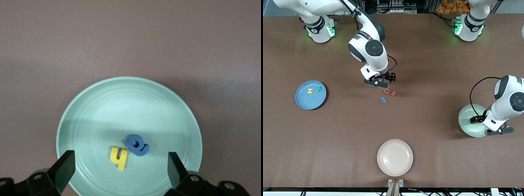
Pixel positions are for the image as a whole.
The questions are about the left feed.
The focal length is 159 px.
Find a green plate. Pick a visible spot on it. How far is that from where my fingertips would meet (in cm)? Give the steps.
Where the fingertips would meet: pixel (121, 159), depth: about 16.4 cm
Green plate: pixel (122, 96), depth: about 22.4 cm
Ahead = object depth - fingertip depth = 22.4 - 16.4 = 6.0 cm
Right of the fingertips: about -0.3 cm
Down from the fingertips: about -6.7 cm
Total distance = sqrt(ahead^2 + right^2 + down^2) = sqrt(6.0^2 + (-0.3)^2 + (-6.7)^2) = 9.0 cm
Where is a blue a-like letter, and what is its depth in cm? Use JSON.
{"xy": [138, 145], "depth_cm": 23.5}
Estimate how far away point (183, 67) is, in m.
0.223
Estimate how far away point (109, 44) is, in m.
0.224
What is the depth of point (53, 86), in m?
0.237
